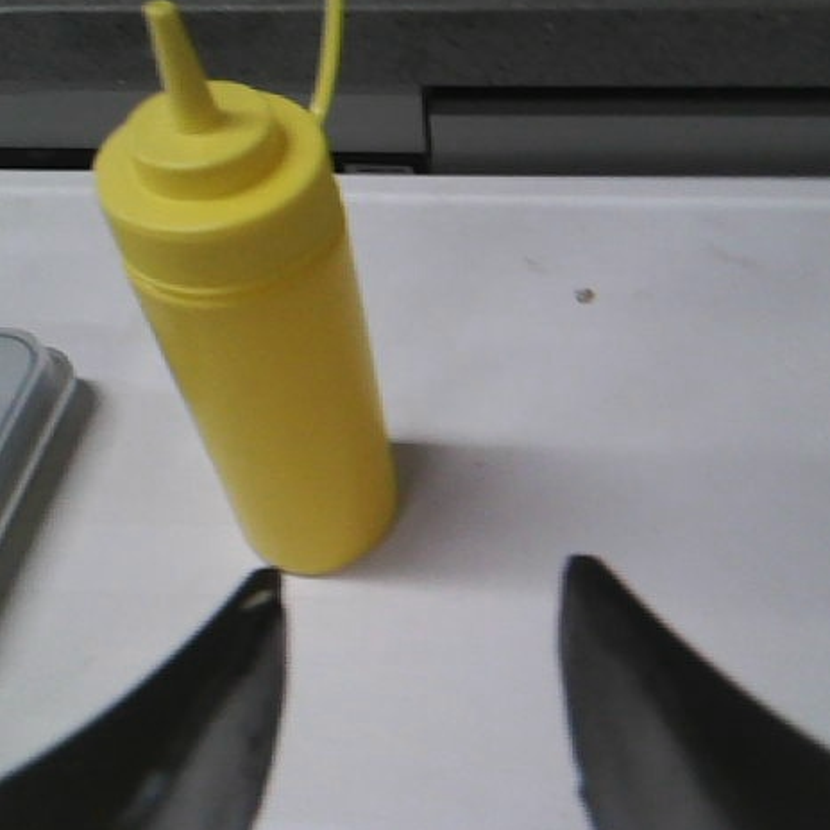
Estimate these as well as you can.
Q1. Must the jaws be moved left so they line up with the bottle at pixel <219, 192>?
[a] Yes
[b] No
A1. a

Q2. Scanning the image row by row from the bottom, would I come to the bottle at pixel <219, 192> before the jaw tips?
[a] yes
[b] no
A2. b

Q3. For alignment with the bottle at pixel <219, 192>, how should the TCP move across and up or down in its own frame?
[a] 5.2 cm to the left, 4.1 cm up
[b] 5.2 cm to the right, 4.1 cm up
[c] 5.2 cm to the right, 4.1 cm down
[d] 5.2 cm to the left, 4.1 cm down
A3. a

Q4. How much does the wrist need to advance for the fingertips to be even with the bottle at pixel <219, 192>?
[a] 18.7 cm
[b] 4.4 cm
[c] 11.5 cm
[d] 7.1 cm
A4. c

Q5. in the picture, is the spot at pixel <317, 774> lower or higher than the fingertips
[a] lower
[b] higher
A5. a

